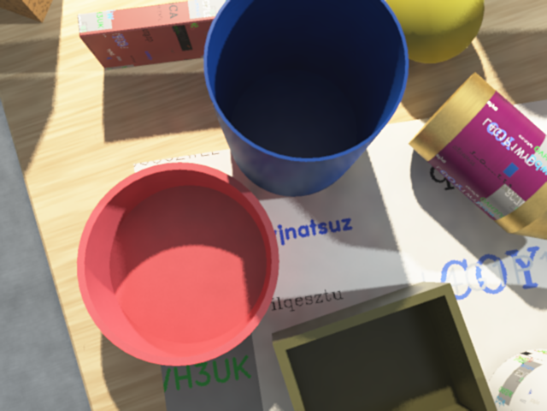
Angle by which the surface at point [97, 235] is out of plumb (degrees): 3
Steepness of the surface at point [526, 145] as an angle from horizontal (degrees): 9
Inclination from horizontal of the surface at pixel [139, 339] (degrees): 86
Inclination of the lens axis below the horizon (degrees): 83
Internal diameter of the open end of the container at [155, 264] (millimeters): 97
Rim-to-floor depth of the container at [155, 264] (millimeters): 37
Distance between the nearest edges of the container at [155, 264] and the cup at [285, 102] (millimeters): 8
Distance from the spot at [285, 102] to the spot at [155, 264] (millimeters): 125
